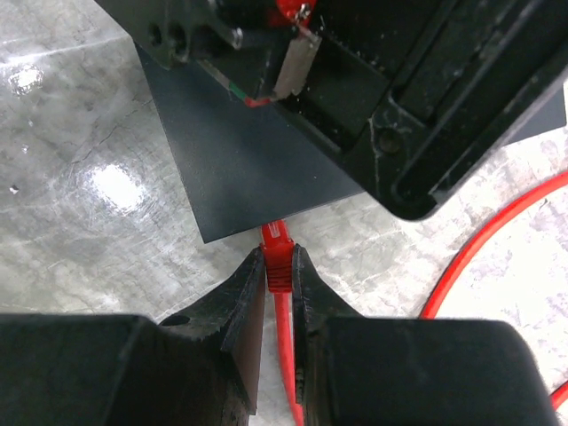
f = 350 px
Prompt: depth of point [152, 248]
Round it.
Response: 15 cm

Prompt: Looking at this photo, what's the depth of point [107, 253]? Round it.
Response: 14 cm

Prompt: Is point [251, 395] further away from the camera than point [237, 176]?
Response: No

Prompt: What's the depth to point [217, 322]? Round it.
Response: 7 cm

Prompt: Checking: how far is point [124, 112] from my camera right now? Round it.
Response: 14 cm

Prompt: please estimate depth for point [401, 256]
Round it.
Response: 17 cm

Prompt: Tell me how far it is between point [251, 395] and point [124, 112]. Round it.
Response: 11 cm

